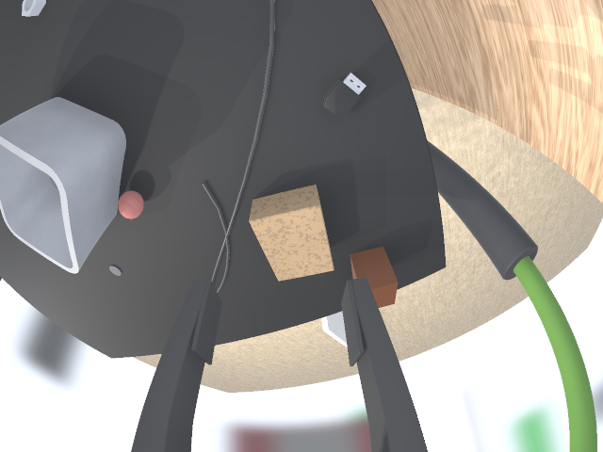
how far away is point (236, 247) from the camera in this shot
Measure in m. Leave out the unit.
0.233
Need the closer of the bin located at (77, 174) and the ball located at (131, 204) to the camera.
bin
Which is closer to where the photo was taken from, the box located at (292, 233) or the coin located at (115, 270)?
box
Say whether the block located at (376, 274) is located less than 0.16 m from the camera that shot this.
No.
